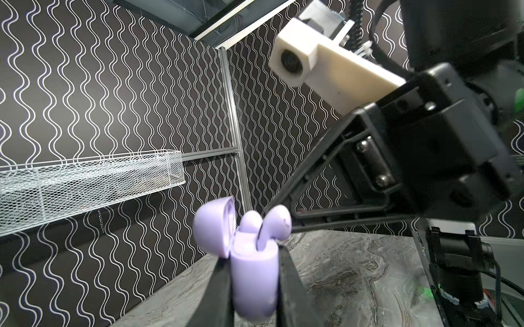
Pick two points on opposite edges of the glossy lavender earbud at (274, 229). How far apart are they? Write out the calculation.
True size ≈ 1.4 cm
Opposite edges: (262, 225), (290, 234)
Apparent size = √((290 − 262)² + (234 − 225)²) = 29 px
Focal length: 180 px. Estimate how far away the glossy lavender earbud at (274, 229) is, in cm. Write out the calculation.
Depth = focal length × true size / apparent size = 180 × 1.4 / 29 = 8.7 cm
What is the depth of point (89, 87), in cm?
56.1
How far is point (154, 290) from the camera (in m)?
0.621
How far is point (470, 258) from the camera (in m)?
0.334
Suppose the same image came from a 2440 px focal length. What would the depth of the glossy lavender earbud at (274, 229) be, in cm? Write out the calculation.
Depth = focal length × true size / apparent size = 2440 × 1.4 / 29 = 117.8 cm
